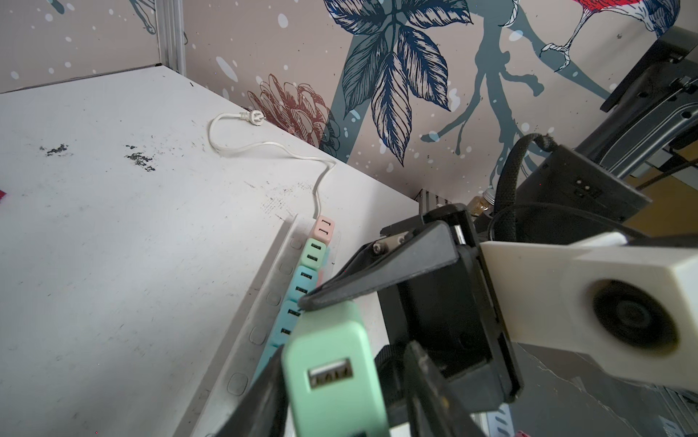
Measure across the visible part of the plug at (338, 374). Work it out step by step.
Real size ~ 2.5 cm
Edges: (285, 386), (375, 367)
Size in pixels = sqrt((375 - 285)**2 + (386 - 367)**2) = 92 px
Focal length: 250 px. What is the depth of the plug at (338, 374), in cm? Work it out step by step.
Distance from the camera = focal length * real size / size in pixels = 250 * 2.5 / 92 = 6.8 cm
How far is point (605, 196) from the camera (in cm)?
14.2
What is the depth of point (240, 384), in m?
0.224
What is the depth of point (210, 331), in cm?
26.7
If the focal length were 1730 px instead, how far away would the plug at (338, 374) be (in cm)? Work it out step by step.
Distance from the camera = focal length * real size / size in pixels = 1730 * 2.5 / 92 = 47.0 cm
